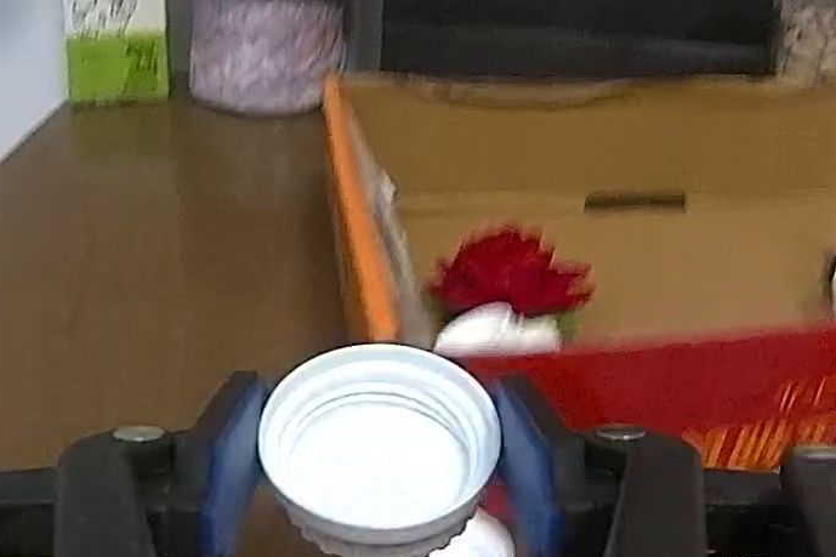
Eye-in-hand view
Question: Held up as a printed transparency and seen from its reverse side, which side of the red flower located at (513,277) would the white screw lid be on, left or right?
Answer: right

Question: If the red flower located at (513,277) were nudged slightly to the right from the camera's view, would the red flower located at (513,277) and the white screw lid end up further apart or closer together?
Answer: further apart

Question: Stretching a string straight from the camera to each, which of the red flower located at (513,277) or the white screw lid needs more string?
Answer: the red flower

